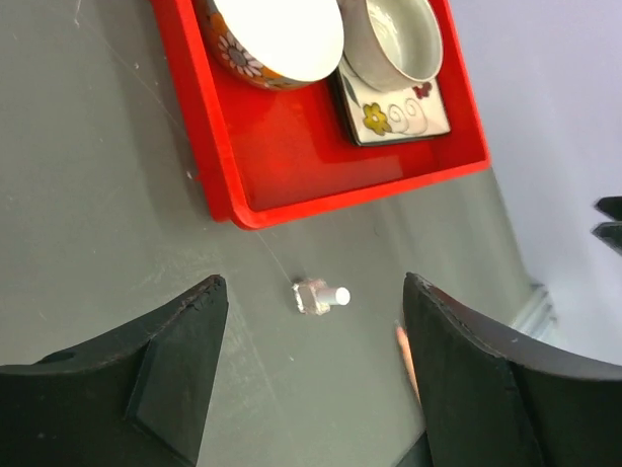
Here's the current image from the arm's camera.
Prompt: Tell me the distance from the viewpoint to the spot at pixel column 119, row 123. (Unit: cm)
Response: 34.0

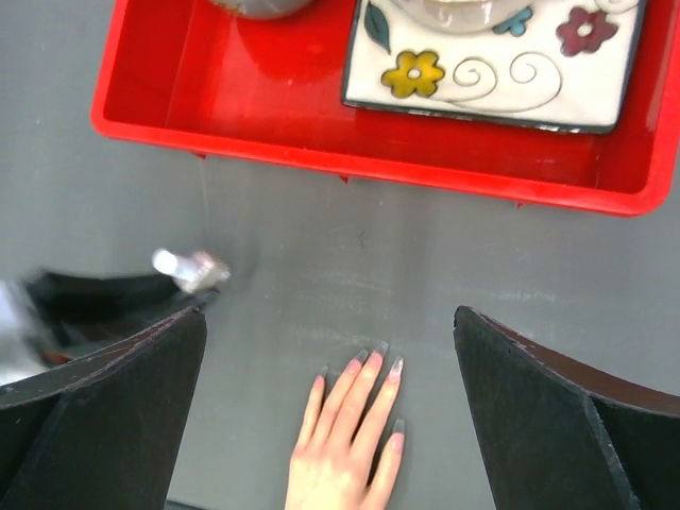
Prompt: Tell me the distance from the viewpoint to the spot at pixel column 299, row 232. (Unit: cm)
Response: 38.8

